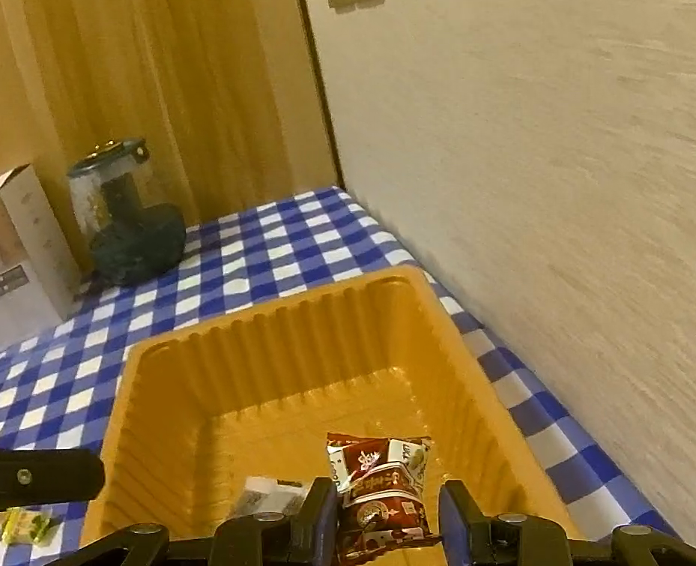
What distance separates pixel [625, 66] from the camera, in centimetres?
18.9 centimetres
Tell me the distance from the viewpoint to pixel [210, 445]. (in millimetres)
365 millimetres
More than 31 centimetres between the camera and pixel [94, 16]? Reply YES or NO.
YES
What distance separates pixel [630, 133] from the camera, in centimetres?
20.1 centimetres
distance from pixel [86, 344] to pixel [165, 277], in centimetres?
13.3 centimetres
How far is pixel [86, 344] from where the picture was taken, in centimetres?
54.9 centimetres
